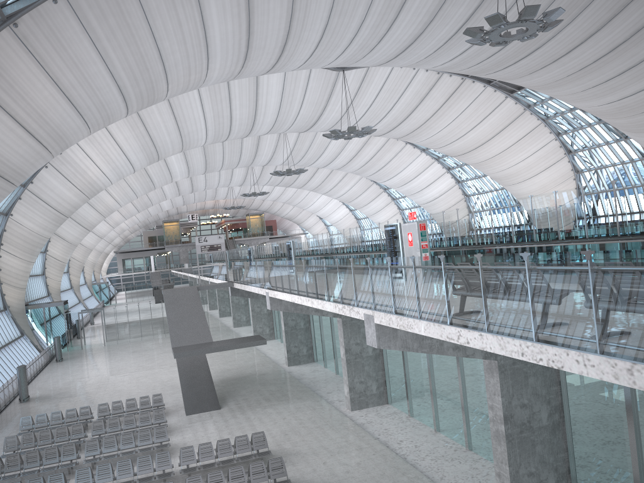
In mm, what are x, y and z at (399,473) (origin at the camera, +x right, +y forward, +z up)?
(2110, 15150, -6312)

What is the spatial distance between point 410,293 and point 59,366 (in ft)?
118

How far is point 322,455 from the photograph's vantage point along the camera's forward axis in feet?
56.1

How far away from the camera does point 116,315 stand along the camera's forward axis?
46.7 m

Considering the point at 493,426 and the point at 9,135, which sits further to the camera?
the point at 9,135

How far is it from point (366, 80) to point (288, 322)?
2157 cm

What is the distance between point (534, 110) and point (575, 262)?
46049 millimetres

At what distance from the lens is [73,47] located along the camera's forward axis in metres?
21.3

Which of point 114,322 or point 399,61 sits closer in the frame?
point 399,61

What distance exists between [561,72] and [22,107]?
30.1m

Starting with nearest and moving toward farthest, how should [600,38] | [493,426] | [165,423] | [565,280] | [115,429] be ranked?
1. [565,280]
2. [493,426]
3. [115,429]
4. [165,423]
5. [600,38]

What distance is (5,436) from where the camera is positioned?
22764 millimetres

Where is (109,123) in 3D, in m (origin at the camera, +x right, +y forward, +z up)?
(-10.59, 27.74, 5.87)

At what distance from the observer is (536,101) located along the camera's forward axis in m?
46.3

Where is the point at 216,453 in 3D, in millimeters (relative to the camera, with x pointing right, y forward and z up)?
(-3205, 16970, -6458)

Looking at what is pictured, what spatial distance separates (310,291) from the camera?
15365 millimetres

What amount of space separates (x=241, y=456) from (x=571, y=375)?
10473mm

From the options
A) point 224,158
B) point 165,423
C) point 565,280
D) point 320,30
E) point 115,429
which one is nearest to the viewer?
point 565,280

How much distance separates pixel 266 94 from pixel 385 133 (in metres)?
14.4

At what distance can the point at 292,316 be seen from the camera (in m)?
31.2

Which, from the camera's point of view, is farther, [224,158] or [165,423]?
[224,158]

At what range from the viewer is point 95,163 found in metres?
39.8

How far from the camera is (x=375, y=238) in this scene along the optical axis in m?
26.4
